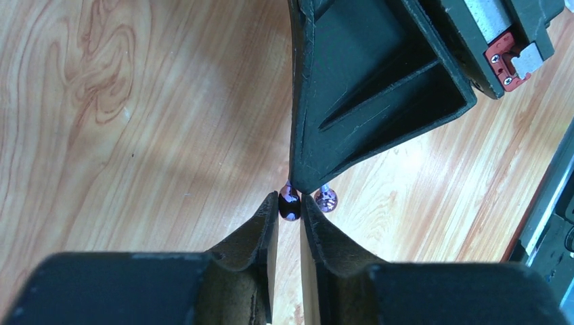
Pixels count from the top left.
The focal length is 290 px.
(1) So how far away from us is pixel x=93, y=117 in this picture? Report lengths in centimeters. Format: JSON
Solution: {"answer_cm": 13.5}
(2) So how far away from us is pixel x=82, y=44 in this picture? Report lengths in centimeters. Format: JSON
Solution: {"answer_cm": 12.7}
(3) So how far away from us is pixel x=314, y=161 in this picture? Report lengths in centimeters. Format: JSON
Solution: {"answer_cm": 12.6}
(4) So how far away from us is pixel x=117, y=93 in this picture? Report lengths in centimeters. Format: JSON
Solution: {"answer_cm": 13.6}
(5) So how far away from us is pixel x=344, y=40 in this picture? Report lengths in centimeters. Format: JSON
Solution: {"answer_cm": 9.6}
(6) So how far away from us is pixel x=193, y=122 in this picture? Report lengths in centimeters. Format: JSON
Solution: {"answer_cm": 15.2}
